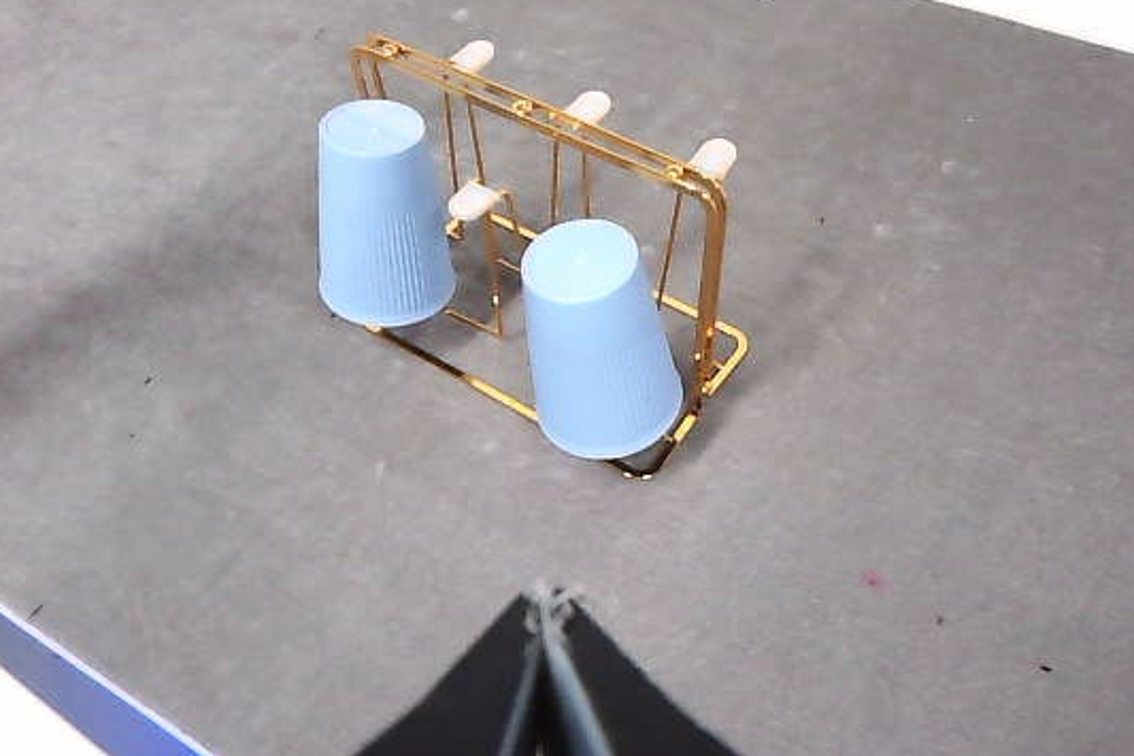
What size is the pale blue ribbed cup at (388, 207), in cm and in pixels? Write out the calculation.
Physical size ≈ 11.8 cm
Edges: (388, 101), (388, 326)
Size in the image = 326 - 101 = 225 px
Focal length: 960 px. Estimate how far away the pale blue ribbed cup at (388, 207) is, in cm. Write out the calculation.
Depth = focal length · physical size / size in the image = 960 · 11.8 / 225 = 50.3 cm
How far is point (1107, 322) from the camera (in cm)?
59.1
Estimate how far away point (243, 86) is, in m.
0.76
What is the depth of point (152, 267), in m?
0.65
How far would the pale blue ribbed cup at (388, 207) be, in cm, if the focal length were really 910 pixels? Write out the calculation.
Depth = focal length · physical size / size in the image = 910 · 11.8 / 225 = 47.7 cm
